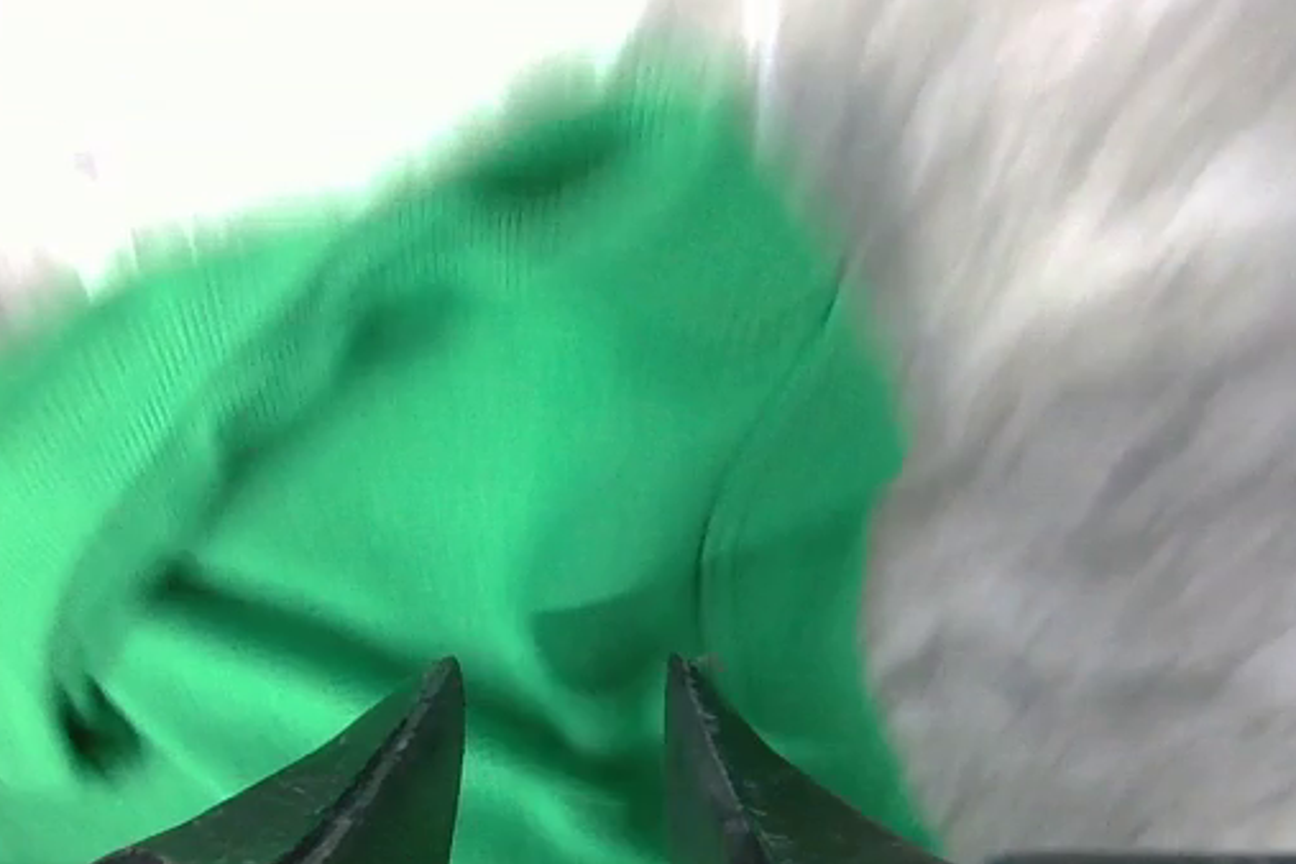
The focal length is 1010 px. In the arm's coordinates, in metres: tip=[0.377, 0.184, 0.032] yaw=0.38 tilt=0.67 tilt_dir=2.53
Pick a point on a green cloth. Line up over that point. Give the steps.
Green cloth: pixel (538, 417)
Going straight down, the gripper lands at: (592, 659)
Error right in the image ≈ -0.009 m
Error up in the image ≈ 0.038 m
Image right, in the arm's axes = (cos(yaw), sin(yaw)) = (cos(0.38), sin(0.38)) = (0.929, 0.371)
Image up, in the arm's axes = (-sin(yaw), cos(yaw)) = (-0.371, 0.929)
Move = error right * image right + error up * image up = -0.009 * (0.929, 0.371) + 0.038 * (-0.371, 0.929) = (-0.022, 0.032) m
New position = tip + move = (0.377, 0.184) + (-0.022, 0.032) = (0.355, 0.216) m
Distance to move = sqrt((-0.022)^2 + 0.032^2) = 0.039 m
Lined up before the move (within 0.02 m)? 0.039 >= 0.02, so no
